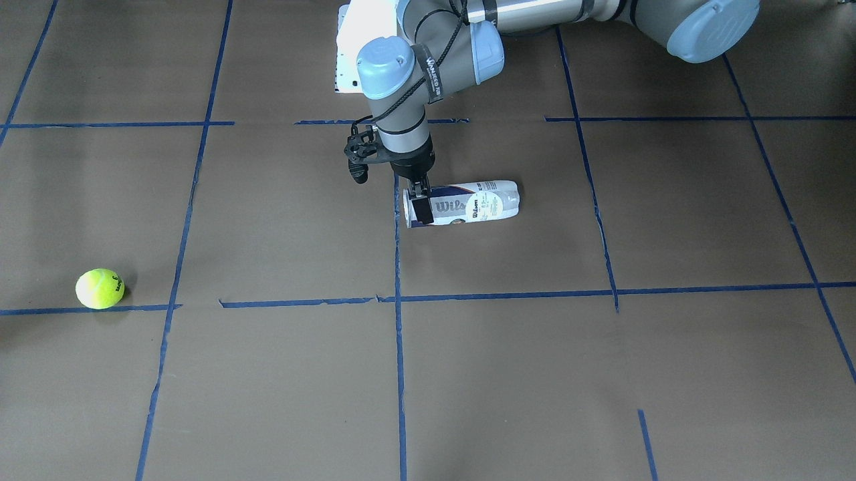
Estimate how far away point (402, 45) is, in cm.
58.4
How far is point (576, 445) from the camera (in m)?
0.748
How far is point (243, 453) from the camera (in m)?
0.722
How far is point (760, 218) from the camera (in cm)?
93.0
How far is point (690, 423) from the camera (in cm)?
76.6
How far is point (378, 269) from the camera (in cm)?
85.2
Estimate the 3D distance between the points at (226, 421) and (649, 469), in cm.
67.8
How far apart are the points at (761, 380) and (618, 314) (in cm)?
26.0
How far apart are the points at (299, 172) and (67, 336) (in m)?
0.487
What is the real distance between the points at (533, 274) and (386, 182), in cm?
34.2
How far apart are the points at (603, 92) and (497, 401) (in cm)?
73.5
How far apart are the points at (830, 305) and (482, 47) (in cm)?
81.7
